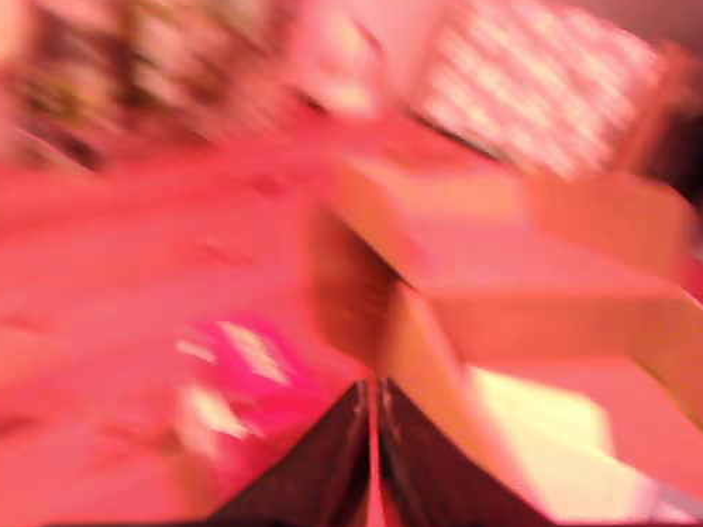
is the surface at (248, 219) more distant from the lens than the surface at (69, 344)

Yes

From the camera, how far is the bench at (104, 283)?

439 mm

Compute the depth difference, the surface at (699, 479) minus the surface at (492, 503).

297 mm

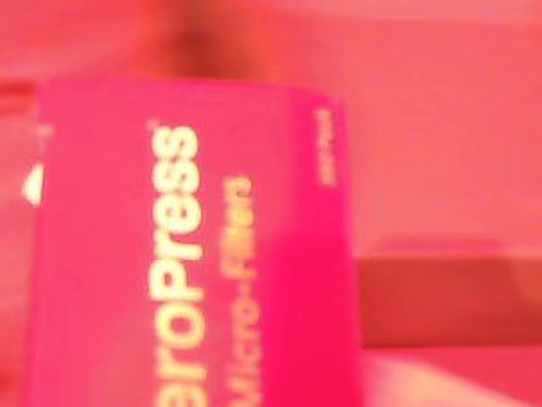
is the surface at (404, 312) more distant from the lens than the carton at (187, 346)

Yes

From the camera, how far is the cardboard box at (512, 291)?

337 mm

